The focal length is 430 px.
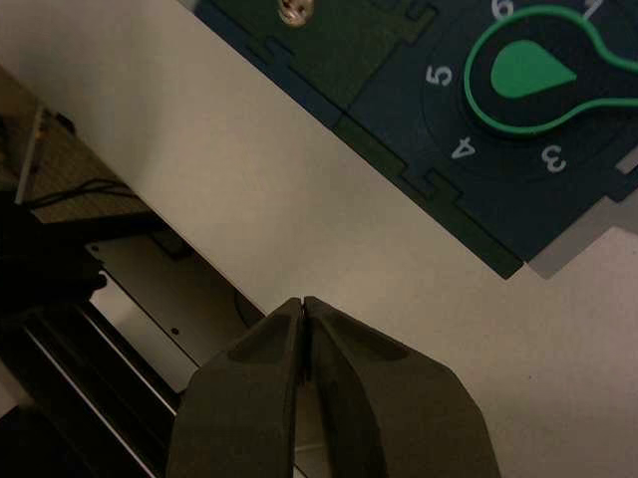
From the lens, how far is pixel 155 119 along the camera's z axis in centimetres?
33.3

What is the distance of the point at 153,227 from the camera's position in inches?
23.97

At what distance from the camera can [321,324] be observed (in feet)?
0.372

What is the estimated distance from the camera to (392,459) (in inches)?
2.76

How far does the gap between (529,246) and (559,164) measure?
0.033 meters

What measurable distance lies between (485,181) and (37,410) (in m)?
0.322

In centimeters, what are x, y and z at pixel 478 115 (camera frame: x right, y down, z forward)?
(5.6, -4.4, 15.7)

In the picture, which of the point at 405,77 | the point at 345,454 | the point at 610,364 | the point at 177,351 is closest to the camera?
the point at 345,454

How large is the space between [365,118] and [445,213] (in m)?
0.054

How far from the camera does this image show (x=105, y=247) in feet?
1.673

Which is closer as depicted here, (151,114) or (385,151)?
(385,151)

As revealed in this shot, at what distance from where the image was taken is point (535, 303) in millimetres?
261

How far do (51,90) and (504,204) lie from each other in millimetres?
394

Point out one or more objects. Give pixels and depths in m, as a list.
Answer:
- dial (547,75): 0.149 m

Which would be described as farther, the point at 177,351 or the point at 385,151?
the point at 177,351

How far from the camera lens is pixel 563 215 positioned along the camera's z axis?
0.560 feet

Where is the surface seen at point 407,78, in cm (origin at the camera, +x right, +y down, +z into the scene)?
(3.6, -6.7, 18.1)

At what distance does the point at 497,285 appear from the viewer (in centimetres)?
26.6
